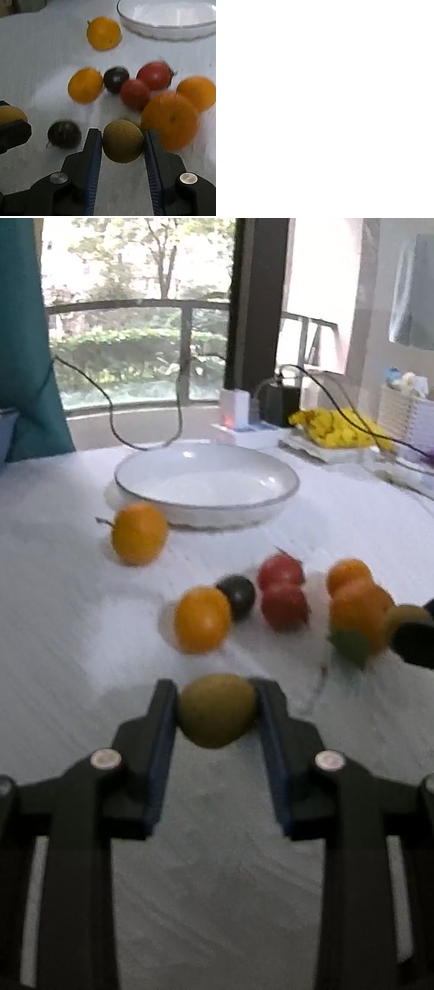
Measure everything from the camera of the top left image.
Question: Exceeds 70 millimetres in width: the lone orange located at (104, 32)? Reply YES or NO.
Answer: NO

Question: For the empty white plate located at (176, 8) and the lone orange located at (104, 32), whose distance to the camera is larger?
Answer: The empty white plate

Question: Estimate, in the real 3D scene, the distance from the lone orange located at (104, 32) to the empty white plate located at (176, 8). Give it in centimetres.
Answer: About 14.5 centimetres

